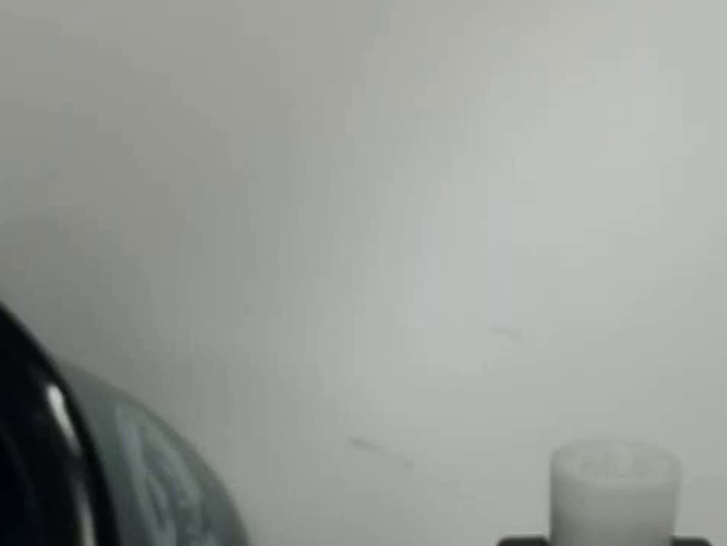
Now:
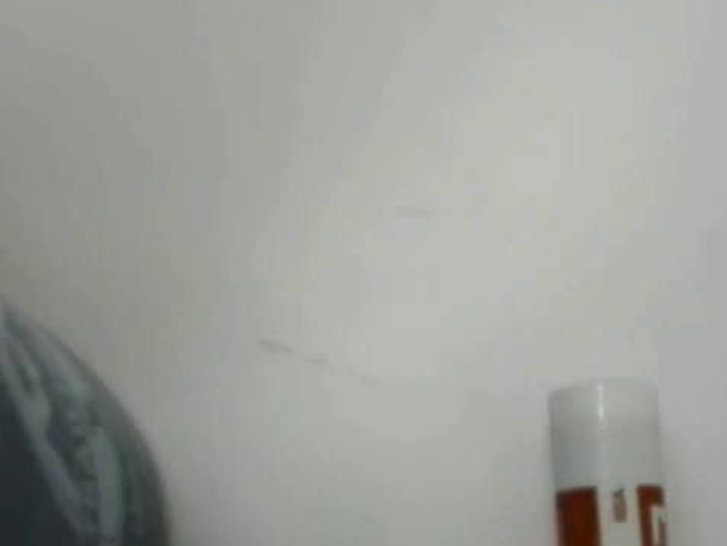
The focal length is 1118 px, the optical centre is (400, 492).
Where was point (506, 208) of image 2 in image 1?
[585, 331]
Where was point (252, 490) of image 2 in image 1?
out of view
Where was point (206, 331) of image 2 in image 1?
[303, 427]
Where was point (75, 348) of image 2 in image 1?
[184, 434]
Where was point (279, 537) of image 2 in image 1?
out of view
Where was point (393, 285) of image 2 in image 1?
[477, 397]
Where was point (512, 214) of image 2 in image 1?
[591, 337]
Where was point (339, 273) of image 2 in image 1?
[427, 382]
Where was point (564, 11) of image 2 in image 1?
[652, 149]
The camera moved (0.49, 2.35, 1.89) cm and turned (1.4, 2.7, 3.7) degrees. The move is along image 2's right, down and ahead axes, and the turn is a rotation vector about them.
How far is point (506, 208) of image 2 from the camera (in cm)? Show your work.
Same point in image 1: (585, 331)
Lens distortion: small
Without the rotation = (585, 331) rotated by (-1.4, -2.7, -3.7) degrees = (521, 350)
Disparity in y = 350 - 208 = 142 px
Pixels from centre = 350 - 492 = -142 px
Depth = (focal length * move down - pixels from centre * move ahead) / disparity = (1118 * 2.35 - (-142) * 1.89) / 142 = (2627.3 - (-268.38)) / 142 = 2895.68 / 142 = 20.4 cm
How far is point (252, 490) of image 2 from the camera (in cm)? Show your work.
Same point in image 1: out of view, so can't triangulate
Depth ≈ 20.1 cm
